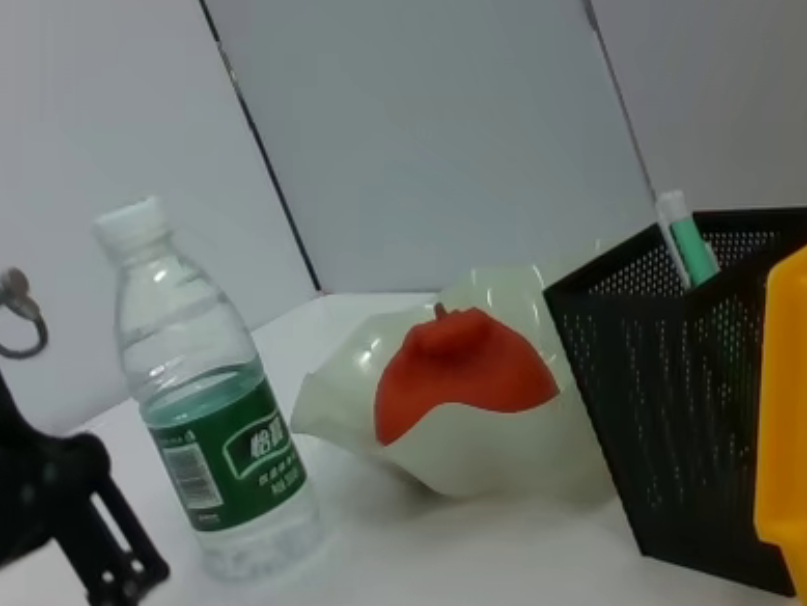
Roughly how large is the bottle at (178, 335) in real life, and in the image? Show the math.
Physical size ~ 17.9 cm
Endpoints: (123, 207), (279, 569)
Apparent size = sqrt((279 - 123)**2 + (569 - 207)**2) = 394 px
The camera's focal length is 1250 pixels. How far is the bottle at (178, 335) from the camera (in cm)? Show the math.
Depth = focal length * physical size / apparent size = 1250 * 17.9 / 394 = 56.8 cm
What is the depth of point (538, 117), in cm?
77.6
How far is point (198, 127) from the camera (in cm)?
101.7
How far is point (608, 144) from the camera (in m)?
0.74
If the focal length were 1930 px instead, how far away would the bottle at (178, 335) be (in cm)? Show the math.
Depth = focal length * physical size / apparent size = 1930 * 17.9 / 394 = 87.7 cm
